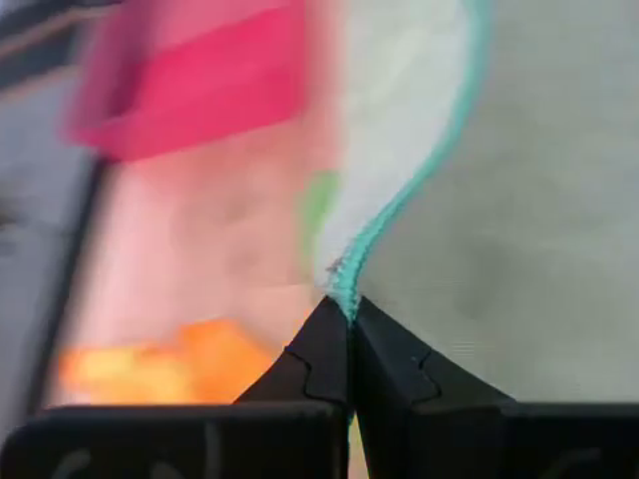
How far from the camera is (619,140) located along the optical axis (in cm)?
26.6

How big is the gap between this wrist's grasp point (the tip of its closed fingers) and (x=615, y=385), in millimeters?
168

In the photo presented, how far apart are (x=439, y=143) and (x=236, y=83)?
6.70 inches

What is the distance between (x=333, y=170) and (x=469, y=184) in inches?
4.20

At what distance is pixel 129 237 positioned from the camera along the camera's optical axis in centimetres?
42.5

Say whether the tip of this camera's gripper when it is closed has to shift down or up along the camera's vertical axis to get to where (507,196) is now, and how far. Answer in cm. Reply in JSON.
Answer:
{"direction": "up", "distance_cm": 4.8}

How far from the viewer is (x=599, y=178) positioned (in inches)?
10.30

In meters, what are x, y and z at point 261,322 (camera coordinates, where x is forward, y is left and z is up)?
(0.327, 0.044, -0.063)

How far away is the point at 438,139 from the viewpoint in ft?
1.055

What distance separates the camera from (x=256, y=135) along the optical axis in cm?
41.1

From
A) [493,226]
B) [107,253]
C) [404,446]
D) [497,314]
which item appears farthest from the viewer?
[107,253]

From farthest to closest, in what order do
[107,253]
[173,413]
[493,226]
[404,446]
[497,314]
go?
[107,253], [493,226], [497,314], [404,446], [173,413]

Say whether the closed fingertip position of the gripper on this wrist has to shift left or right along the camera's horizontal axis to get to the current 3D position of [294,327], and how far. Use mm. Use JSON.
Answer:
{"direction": "left", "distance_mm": 25}

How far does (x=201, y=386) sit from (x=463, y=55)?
31.2cm

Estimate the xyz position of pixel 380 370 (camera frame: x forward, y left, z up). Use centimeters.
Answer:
(7.3, -1.0, -2.2)

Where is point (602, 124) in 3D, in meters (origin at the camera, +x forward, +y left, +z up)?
(0.275, -0.178, 0.073)

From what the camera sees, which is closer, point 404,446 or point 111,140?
point 404,446

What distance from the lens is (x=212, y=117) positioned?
39.5 cm

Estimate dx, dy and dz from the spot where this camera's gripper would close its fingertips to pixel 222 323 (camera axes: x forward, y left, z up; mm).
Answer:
(204, 78, -42)

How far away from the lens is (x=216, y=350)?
0.288 meters

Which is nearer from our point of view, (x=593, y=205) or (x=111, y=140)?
(x=593, y=205)

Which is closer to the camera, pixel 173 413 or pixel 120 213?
pixel 173 413

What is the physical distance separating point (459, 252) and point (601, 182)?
0.296ft

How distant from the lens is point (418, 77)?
352 mm

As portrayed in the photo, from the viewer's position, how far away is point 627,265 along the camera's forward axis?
229 millimetres

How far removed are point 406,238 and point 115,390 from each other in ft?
0.768

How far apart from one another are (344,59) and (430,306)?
25.1 cm
